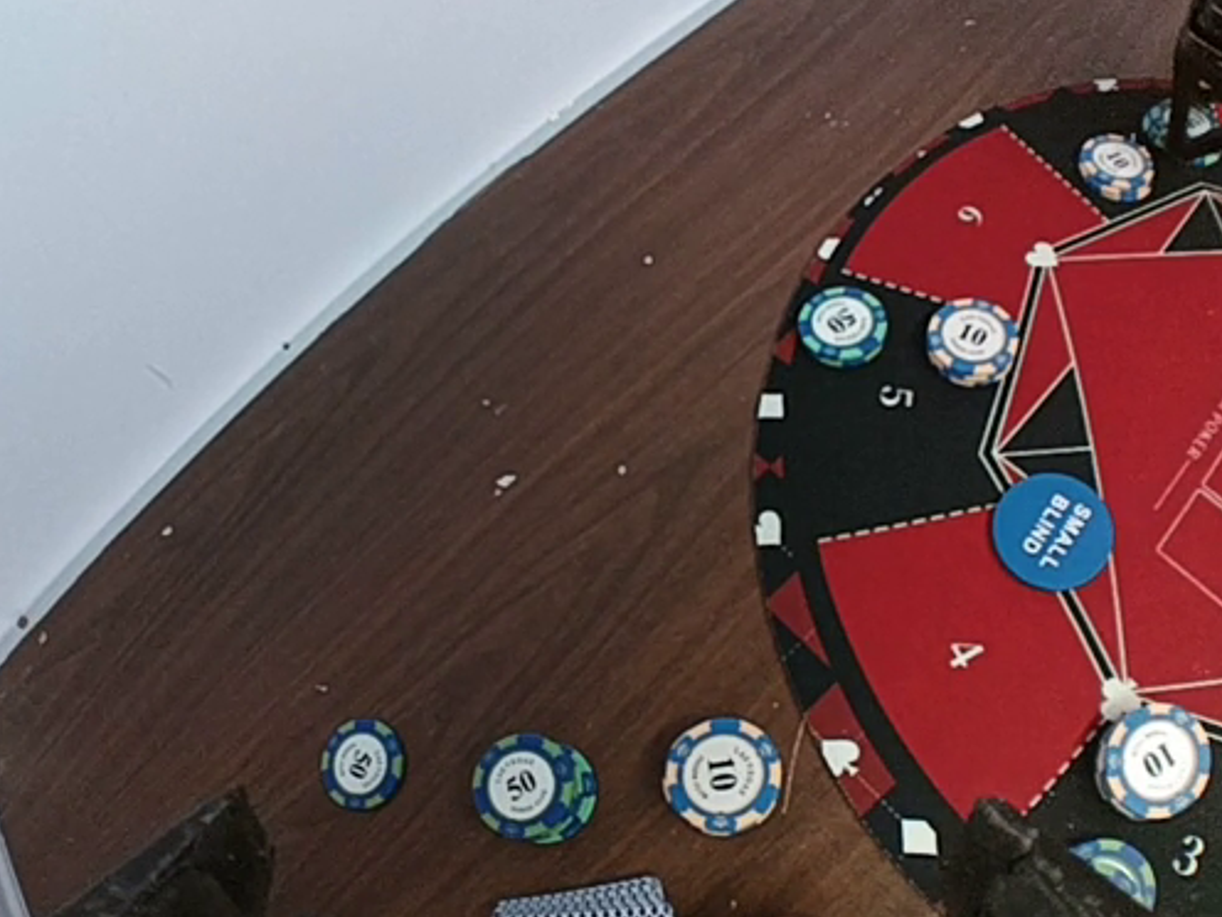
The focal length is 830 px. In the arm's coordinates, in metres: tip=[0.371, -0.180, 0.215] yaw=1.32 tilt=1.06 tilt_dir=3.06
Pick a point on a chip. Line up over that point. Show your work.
Chip: at (725, 762)
Spot straight below the gripper: (780, 904)
Offset right in the picture ≈ -0.014 m
Offset up in the picture ≈ 0.051 m
Picture right, in the arm's axes = (cos(yaw), sin(yaw)) = (cos(1.32), sin(1.32)) = (0.248, 0.969)
Picture up, in the arm's axes = (-sin(yaw), cos(yaw)) = (-0.969, 0.248)
Move = offset right × picture right + offset up × picture up = -0.014 × (0.248, 0.969) + 0.051 × (-0.969, 0.248) = (-0.053, -0.001) m
Goal = tip + move = (0.371, -0.180) + (-0.053, -0.001) = (0.318, -0.181) m
Length of the move = √((-0.053)² + (-0.001)²) = 0.053 m
Lined up before the move (within 0.02 m)? 0.053 ≥ 0.02, so no
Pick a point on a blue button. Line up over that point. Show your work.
Blue button: at (1053, 528)
Spot straight below the gripper: (780, 904)
Offset right in the picture ≈ 0.118 m
Offset up in the picture ≈ 0.122 m
Picture right, in the arm's axes = (cos(yaw), sin(yaw)) = (cos(1.32), sin(1.32)) = (0.248, 0.969)
Picture up, in the arm's axes = (-sin(yaw), cos(yaw)) = (-0.969, 0.248)
Move = offset right × picture right + offset up × picture up = 0.118 × (0.248, 0.969) + 0.122 × (-0.969, 0.248) = (-0.089, 0.145) m
Goal = tip + move = (0.371, -0.180) + (-0.089, 0.145) = (0.282, -0.035) m
Length of the move = √((-0.089)² + 0.145²) = 0.170 m
Lined up before the move (within 0.02 m)? 0.170 ≥ 0.02, so no
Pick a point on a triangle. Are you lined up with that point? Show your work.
Triangle: at (1201, 232)
Spot straight below the gripper: (780, 904)
Offset right in the picture ≈ 0.249 m
Offset up in the picture ≈ 0.260 m
Picture right, in the arm's axes = (cos(yaw), sin(yaw)) = (cos(1.32), sin(1.32)) = (0.248, 0.969)
Picture up, in the arm's axes = (-sin(yaw), cos(yaw)) = (-0.969, 0.248)
Move = offset right × picture right + offset up × picture up = 0.249 × (0.248, 0.969) + 0.260 × (-0.969, 0.248) = (-0.190, 0.306) m
Goal = tip + move = (0.371, -0.180) + (-0.190, 0.306) = (0.181, 0.126) m
Length of the move = √((-0.190)² + 0.306²) = 0.360 m
Lined up (within 0.02 m)? 0.360 ≥ 0.02, so no
